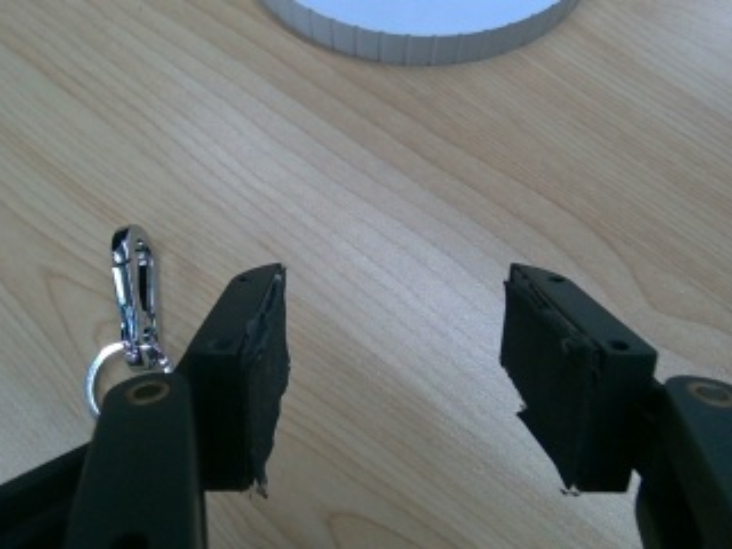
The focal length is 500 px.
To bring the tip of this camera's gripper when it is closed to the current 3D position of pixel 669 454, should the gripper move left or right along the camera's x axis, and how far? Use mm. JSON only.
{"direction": "right", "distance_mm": 33}

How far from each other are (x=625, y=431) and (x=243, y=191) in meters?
0.150

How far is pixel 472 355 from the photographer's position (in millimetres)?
166

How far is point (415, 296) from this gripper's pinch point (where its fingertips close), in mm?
61

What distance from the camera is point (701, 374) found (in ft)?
0.543

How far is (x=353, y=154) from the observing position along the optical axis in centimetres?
19.0

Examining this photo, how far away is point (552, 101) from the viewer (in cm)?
19.9

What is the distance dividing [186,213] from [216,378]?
12.6 centimetres

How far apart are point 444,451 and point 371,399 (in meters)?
0.028

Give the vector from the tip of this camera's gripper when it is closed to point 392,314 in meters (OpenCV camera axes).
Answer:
(0.003, 0.007, 0.058)

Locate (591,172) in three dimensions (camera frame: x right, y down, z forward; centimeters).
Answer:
(8.5, -3.8, 18.9)

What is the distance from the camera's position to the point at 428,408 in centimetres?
16.1

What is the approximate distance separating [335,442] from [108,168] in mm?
133

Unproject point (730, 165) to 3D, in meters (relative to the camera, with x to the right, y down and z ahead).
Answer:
(0.138, -0.041, 0.190)

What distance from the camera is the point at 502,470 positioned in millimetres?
155

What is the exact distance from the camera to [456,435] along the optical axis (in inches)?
6.23

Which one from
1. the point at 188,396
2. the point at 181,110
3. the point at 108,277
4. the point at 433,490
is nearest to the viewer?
the point at 188,396

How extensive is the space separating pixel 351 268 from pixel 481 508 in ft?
0.286

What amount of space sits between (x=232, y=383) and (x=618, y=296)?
149mm

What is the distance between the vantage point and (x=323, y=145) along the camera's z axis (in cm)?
19.1

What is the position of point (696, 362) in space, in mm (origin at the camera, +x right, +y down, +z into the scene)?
(110, 29, 167)

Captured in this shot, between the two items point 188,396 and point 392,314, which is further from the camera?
point 392,314

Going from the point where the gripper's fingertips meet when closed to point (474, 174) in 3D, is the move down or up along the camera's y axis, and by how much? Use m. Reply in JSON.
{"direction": "up", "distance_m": 0.044}

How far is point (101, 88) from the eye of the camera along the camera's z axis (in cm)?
19.9

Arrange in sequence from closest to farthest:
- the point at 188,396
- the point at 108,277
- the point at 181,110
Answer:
the point at 188,396, the point at 108,277, the point at 181,110

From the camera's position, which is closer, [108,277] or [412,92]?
[108,277]
